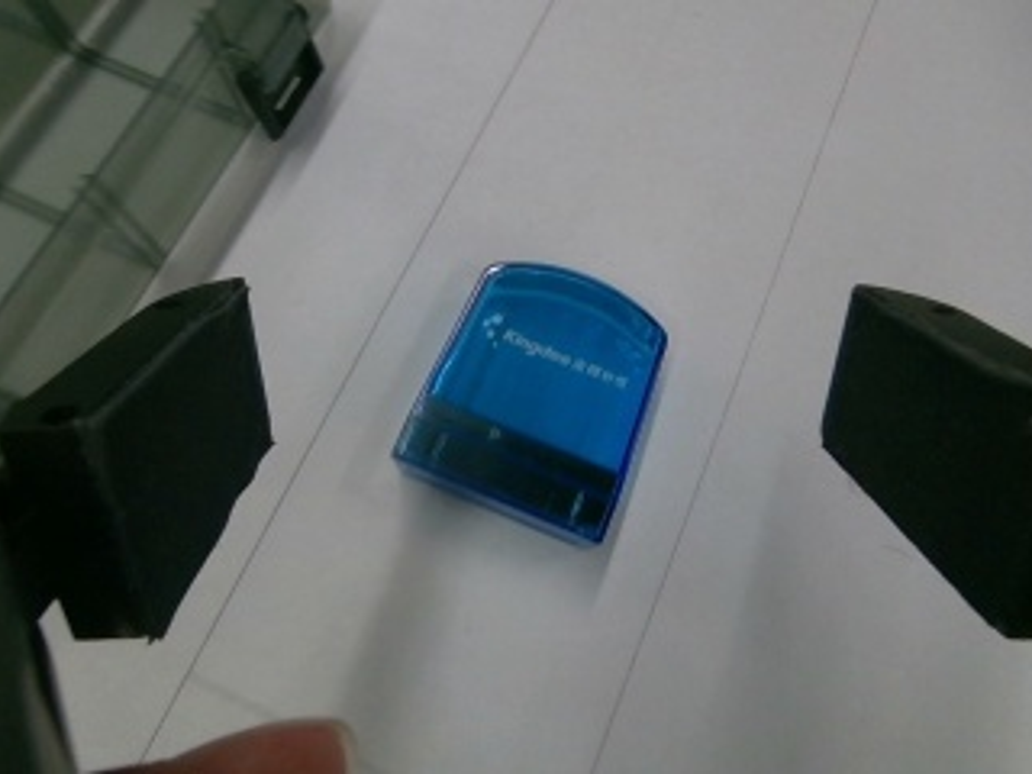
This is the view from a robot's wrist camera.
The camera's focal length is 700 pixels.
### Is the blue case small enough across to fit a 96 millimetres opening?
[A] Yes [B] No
[A]

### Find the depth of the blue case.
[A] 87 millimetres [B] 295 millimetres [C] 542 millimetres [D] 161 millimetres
[D]

